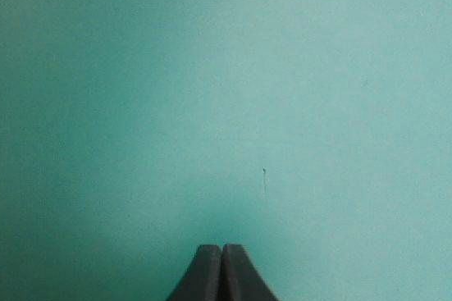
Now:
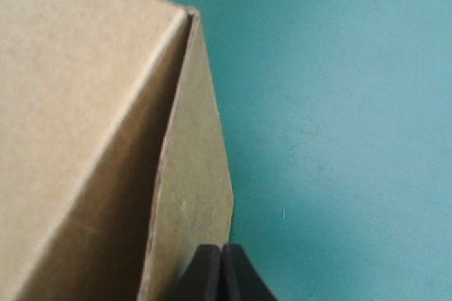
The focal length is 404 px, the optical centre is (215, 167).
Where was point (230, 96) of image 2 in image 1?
[33, 254]
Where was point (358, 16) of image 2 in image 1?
[152, 154]
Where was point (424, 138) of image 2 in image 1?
hidden
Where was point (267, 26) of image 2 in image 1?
[62, 173]
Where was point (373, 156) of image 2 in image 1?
hidden
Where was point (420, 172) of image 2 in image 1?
out of view
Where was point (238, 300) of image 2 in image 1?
on the gripper
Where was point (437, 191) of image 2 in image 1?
out of view
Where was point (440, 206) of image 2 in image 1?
out of view
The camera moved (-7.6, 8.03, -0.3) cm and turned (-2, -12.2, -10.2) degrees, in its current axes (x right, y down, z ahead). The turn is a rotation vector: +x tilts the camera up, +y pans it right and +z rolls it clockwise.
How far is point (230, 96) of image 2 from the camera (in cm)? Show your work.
In image 1: (33, 254)
Lens distortion: small
With the camera's turn undone = (33, 254) rotated by (2, 12.2, 10.2) degrees = (119, 210)
Disparity in y = 210 - 96 = 114 px
Pixels from centre = 210 - 167 = 43 px
Depth = (focal length × move down - pixels from centre × move ahead) / disparity = (404 × 8.03 - 43 × (-0.3)) / 114 = (3244.12 - (-12.9)) / 114 = 3257.02 / 114 = 28.6 cm
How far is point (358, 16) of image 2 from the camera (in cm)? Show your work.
In image 1: (152, 154)
Lens distortion: small
With the camera's turn undone = (152, 154) rotated by (2, 12.2, 10.2) degrees = (243, 137)
Disparity in y = 137 - 16 = 121 px
Pixels from centre = 137 - 167 = -30 px
Depth = (focal length × move down - pixels from centre × move ahead) / disparity = (404 × 8.03 - (-30) × (-0.3)) / 121 = (3244.12 - 9) / 121 = 3235.12 / 121 = 26.7 cm
